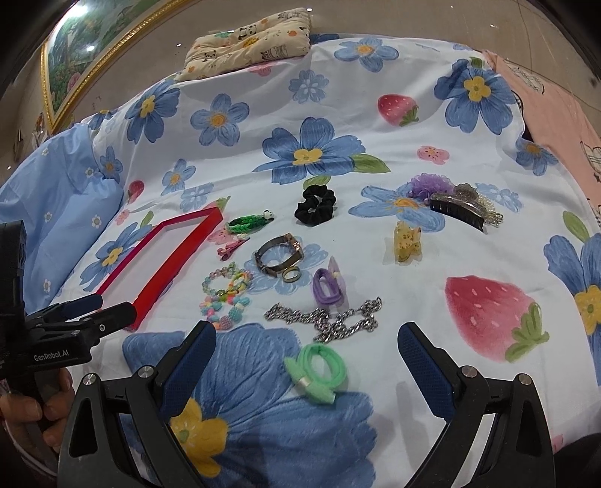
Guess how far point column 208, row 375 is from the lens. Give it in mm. 167 millimetres.
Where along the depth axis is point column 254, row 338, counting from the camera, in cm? 18.8 centimetres.
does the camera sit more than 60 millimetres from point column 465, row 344 Yep.
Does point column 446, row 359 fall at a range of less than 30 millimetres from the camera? Nope.
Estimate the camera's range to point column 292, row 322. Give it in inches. 8.4 inches.
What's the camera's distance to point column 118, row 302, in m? 0.321 metres.
